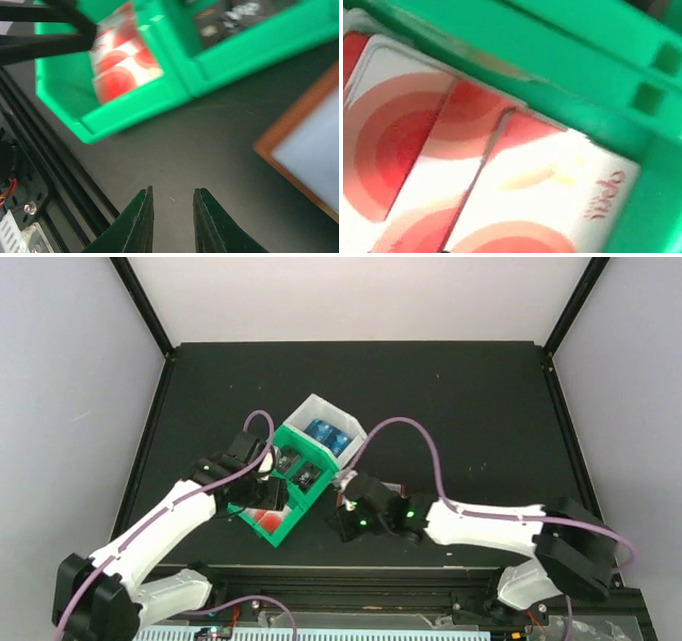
relative depth the red-and-white cards at (404, 158) wrt the point at (569, 78) - 5.4 cm.
range the point at (620, 230) to the point at (351, 226) - 8.8 cm.
the point at (620, 230)/the point at (582, 96) farther from lens - The point at (620, 230).
viewer distance to the point at (491, 77) - 17.7 cm.
range to the point at (547, 31) - 11.1 cm.
camera-to-point at (630, 75) distance - 11.3 cm.
